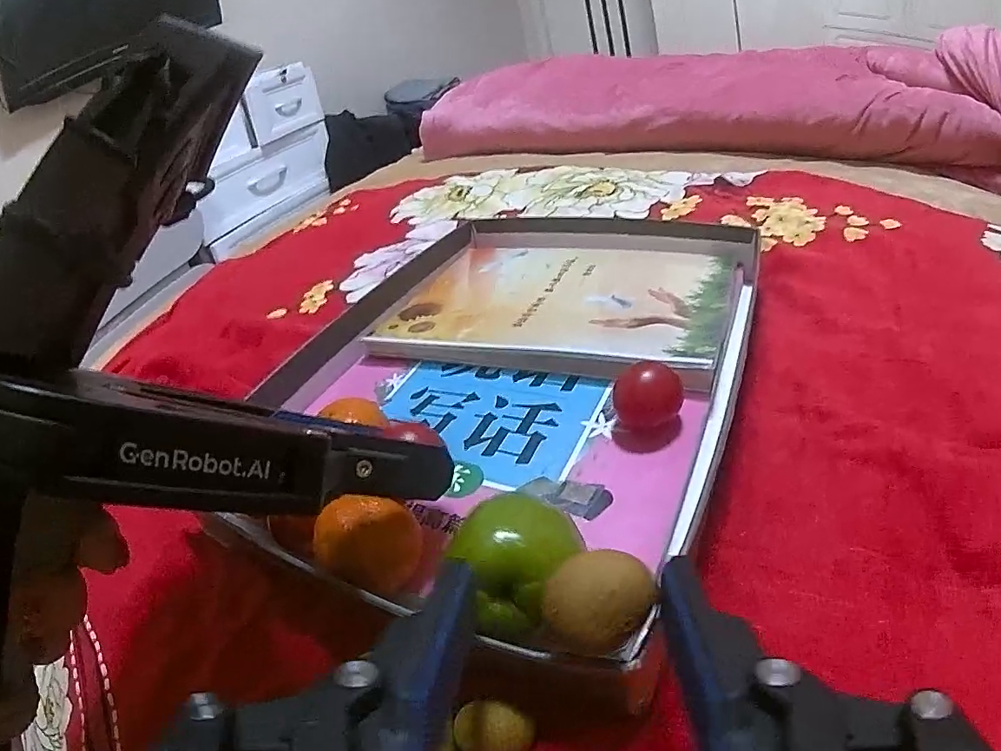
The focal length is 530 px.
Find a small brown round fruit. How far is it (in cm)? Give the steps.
Position in the image: (599, 595)
Edge pixels: (558, 637), (637, 558)
Span in the image = sqrt((637 - 558)^2 + (637 - 558)^2) = 112 px
True span: about 2.6 cm
Distance = focal length * true span / span in the image = 530 * 2.6 / 112 = 12.3 cm
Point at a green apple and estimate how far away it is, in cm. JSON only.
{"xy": [512, 540], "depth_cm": 13.6}
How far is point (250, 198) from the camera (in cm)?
120.0
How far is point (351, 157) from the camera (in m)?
1.43
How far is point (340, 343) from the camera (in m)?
0.30
